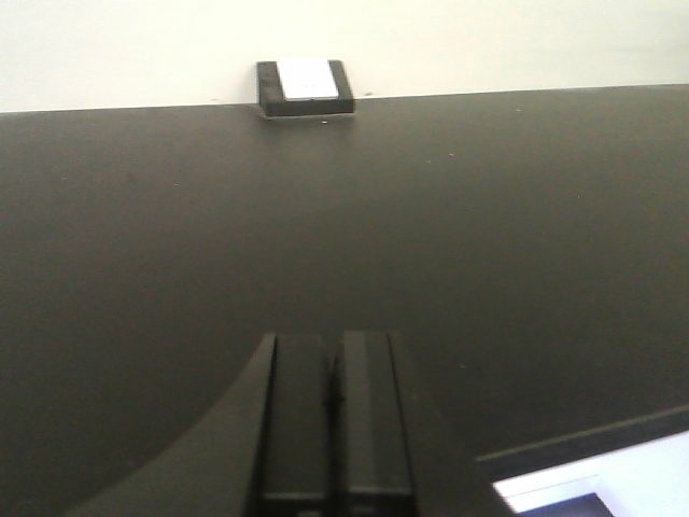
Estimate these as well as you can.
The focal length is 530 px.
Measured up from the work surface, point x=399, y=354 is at 17 cm.
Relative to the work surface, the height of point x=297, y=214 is 0 cm.
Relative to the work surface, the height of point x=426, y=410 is 17 cm.
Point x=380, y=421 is 17 cm above the work surface.
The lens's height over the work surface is 24 cm.
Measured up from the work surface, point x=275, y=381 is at 17 cm.
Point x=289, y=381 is 17 cm above the work surface.
